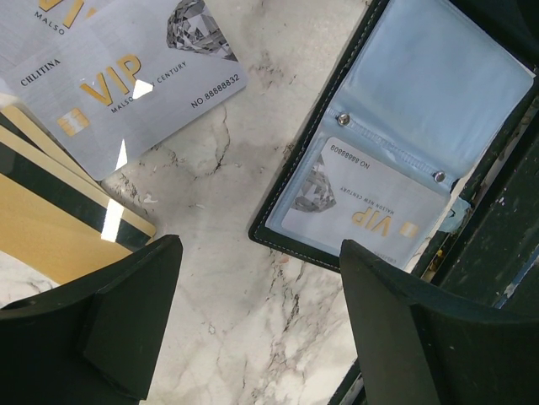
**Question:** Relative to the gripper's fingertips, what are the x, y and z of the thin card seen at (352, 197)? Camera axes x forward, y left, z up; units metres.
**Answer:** (0.033, -0.051, 0.024)

